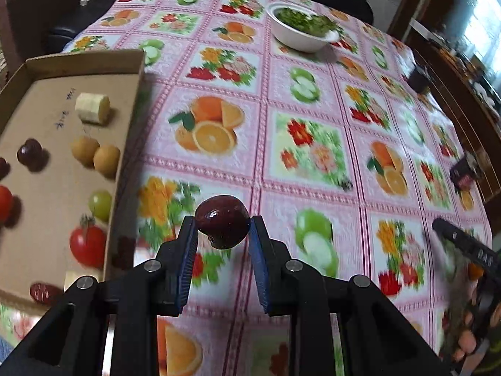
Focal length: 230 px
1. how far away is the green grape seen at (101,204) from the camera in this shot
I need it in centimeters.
16.0 centimeters
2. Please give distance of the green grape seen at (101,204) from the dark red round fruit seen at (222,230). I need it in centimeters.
10.7 centimeters
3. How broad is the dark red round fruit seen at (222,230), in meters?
0.026 meters
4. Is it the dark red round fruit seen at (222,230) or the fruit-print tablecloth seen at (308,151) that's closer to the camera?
the dark red round fruit
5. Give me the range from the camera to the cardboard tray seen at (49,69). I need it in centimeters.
24.2 centimeters
